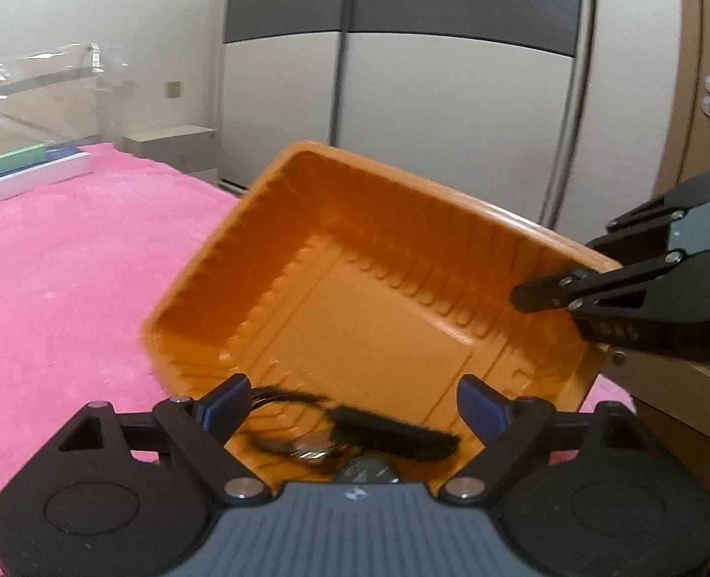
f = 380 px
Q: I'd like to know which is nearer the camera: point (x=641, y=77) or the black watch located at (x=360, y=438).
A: The black watch located at (x=360, y=438)
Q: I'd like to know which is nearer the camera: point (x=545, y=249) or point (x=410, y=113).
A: Point (x=545, y=249)
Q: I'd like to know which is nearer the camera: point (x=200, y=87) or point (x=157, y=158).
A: Point (x=157, y=158)
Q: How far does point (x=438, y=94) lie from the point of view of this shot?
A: About 1099 millimeters
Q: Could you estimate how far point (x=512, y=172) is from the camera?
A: About 1051 millimeters
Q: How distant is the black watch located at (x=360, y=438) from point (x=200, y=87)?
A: About 2120 millimeters
